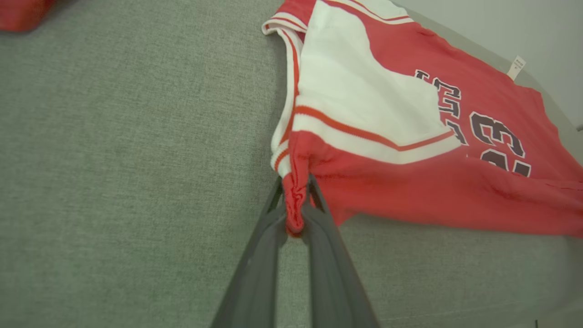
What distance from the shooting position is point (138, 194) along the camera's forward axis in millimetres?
112

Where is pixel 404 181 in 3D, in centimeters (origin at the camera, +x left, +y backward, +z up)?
(-7.9, -15.4, -0.5)

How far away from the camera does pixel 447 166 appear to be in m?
0.170

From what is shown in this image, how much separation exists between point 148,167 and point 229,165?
4.3 centimetres

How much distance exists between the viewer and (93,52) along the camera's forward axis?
12.8 centimetres

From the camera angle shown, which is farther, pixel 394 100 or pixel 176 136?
pixel 394 100

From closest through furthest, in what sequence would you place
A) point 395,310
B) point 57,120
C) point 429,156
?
point 57,120 → point 395,310 → point 429,156

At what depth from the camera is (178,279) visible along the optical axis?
0.106 m

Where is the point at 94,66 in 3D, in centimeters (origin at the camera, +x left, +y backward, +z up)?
(12.0, -12.5, 6.5)

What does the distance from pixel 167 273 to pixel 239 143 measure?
0.080m

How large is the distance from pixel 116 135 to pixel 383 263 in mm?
180

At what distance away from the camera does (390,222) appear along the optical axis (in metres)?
0.155

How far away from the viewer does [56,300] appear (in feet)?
0.287

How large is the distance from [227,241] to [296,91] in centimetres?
10.4

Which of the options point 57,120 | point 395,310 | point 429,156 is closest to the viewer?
point 57,120

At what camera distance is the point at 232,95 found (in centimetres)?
14.8

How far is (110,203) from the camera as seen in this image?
4.20 inches

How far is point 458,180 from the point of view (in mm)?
177

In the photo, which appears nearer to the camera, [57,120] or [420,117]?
[57,120]

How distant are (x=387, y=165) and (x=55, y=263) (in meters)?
0.185

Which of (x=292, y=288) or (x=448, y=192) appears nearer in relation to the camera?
(x=292, y=288)

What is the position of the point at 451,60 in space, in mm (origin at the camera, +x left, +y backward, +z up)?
(-204, -274, 148)

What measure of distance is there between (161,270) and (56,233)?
51 mm
